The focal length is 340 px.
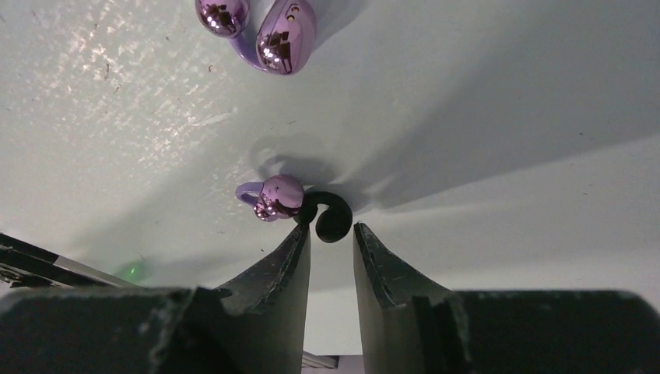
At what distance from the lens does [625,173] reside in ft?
0.37

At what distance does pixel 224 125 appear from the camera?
0.400ft

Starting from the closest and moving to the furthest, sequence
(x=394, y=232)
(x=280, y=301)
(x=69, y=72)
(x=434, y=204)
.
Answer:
1. (x=280, y=301)
2. (x=69, y=72)
3. (x=434, y=204)
4. (x=394, y=232)

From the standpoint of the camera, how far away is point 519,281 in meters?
0.19

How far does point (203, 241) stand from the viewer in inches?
8.16

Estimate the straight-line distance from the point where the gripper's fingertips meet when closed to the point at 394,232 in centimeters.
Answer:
3.5

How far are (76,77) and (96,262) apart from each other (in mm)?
216

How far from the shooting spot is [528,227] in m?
0.15

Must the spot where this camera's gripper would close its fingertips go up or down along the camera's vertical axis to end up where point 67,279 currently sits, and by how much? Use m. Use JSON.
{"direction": "down", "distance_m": 0.066}

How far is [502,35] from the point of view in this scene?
3.25 inches

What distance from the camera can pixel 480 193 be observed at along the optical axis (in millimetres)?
132

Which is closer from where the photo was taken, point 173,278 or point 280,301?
point 280,301

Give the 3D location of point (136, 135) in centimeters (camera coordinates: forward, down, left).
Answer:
(13.4, -2.1, 7.9)

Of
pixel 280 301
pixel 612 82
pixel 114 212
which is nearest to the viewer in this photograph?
pixel 280 301

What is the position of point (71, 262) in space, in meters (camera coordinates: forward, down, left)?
(0.283, 0.064, 0.223)

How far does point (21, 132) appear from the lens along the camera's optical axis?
14.3cm

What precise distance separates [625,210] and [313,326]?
27.9 cm

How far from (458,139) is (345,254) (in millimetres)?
104

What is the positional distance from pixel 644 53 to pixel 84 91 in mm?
169

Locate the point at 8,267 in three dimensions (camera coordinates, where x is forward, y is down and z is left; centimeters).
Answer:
(29.5, 7.0, 28.8)

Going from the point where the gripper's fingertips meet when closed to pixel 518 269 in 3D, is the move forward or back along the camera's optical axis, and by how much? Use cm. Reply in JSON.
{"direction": "forward", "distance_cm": 2.9}

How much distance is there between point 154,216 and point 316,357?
380mm

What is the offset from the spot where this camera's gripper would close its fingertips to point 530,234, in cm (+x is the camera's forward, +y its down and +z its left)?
(0.1, 0.4, -9.0)

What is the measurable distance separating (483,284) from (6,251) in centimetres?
36.7

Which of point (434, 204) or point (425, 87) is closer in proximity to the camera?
point (425, 87)

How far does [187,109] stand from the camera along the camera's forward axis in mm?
118

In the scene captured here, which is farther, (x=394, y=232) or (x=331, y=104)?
(x=394, y=232)
